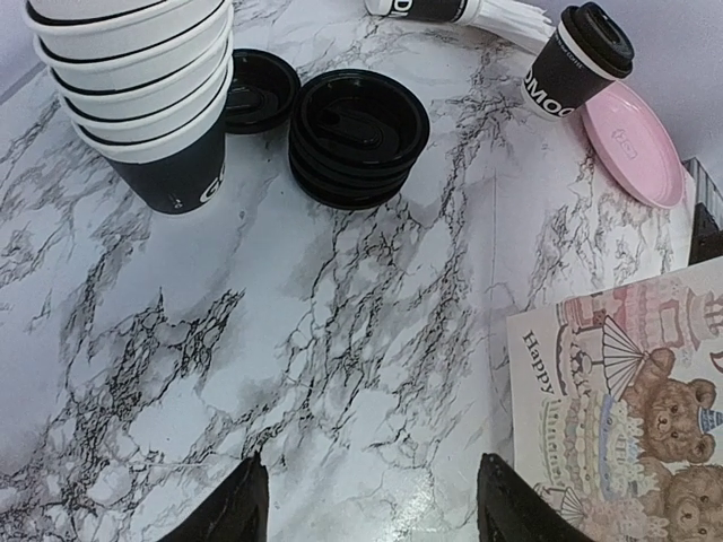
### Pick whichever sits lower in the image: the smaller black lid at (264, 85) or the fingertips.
The fingertips.

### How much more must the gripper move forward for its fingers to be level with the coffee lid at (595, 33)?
About 25.7 cm.

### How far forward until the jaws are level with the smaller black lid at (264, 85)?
About 26.3 cm.

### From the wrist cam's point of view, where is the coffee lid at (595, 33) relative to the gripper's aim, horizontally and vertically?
Right: 20.2 cm and up: 18.2 cm.

